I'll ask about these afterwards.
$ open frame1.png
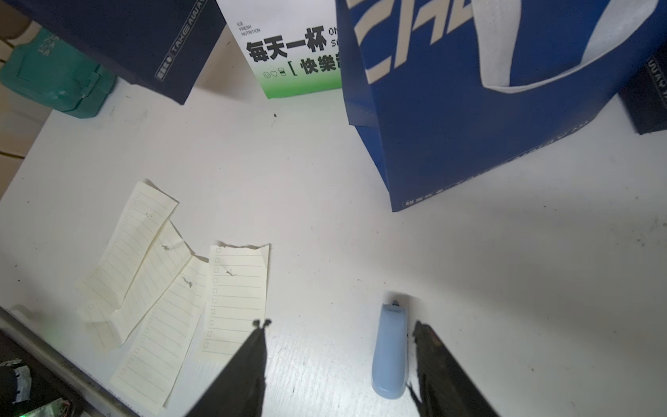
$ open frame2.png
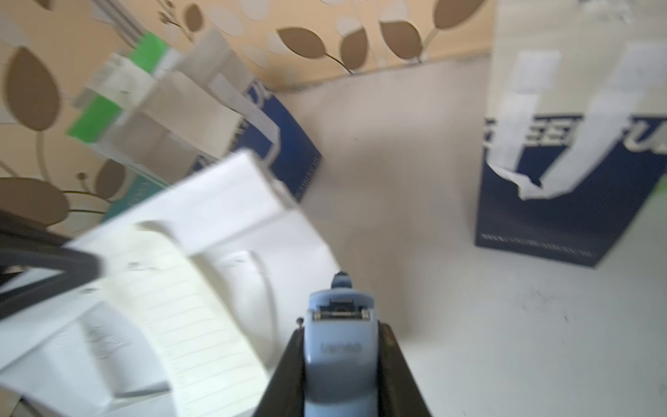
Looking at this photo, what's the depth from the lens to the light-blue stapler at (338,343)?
3.0 in
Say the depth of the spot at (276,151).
17.4 in
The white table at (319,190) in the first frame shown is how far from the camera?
11.5 in
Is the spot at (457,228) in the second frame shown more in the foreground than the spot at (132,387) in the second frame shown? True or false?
false
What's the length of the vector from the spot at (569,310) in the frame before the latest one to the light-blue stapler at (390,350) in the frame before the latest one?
5.7 in
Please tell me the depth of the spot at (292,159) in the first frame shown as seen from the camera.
12.2 in
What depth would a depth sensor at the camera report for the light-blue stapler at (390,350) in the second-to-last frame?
8.3 in
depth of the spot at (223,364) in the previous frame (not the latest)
10.9 in
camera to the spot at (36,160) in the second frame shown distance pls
21.8 in
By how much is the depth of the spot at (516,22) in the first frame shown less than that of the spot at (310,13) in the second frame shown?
15.2 in
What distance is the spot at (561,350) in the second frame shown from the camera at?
11.2 in
